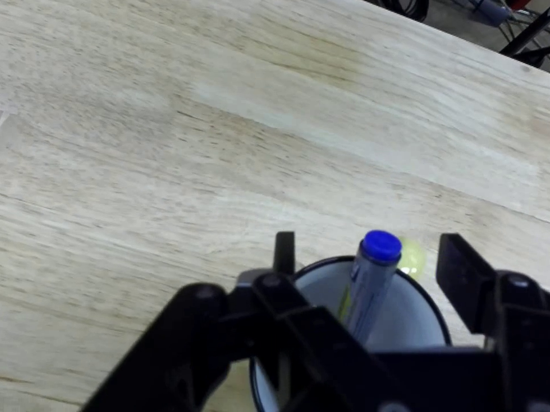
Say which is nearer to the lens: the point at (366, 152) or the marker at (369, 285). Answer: the marker at (369, 285)
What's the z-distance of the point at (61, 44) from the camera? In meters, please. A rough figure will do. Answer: 0.29 m
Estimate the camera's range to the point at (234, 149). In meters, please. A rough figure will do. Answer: 0.30 m
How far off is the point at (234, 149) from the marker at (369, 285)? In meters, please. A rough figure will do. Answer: 0.15 m
